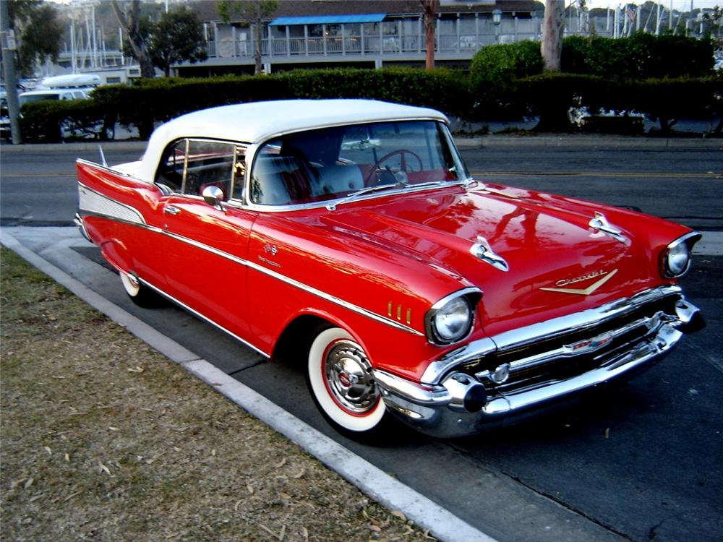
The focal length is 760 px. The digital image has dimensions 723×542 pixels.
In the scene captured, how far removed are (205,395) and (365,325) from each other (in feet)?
4.53

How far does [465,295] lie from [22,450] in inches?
96.7

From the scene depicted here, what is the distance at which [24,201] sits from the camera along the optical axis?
40.2ft

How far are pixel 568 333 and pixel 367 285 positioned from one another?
1.02 metres

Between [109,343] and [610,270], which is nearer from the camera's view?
[610,270]

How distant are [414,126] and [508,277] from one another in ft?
6.39

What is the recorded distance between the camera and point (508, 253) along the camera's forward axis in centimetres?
392

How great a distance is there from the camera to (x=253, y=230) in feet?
14.9

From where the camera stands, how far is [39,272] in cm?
760

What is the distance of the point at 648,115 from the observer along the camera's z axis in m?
18.8

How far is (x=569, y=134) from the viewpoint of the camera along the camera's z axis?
1897 centimetres

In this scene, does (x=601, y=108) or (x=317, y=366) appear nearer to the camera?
(x=317, y=366)

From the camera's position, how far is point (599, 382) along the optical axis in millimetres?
3807

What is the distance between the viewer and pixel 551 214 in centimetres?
460

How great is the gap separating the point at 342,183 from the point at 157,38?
42.9 m

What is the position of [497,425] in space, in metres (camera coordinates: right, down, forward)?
(0.65, 0.73, 3.59)

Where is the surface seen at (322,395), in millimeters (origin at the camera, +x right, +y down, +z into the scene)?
(-221, 698, 4242)

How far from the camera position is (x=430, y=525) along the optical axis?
3.21m

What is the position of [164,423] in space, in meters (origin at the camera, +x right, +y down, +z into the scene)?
(-1.10, 0.85, 4.23)

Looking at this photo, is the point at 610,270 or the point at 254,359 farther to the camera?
the point at 254,359

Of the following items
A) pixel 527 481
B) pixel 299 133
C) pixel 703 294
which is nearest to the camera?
pixel 527 481

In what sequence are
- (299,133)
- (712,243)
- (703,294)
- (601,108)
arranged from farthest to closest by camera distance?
(601,108), (712,243), (703,294), (299,133)

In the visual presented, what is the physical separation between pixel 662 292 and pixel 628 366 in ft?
1.83
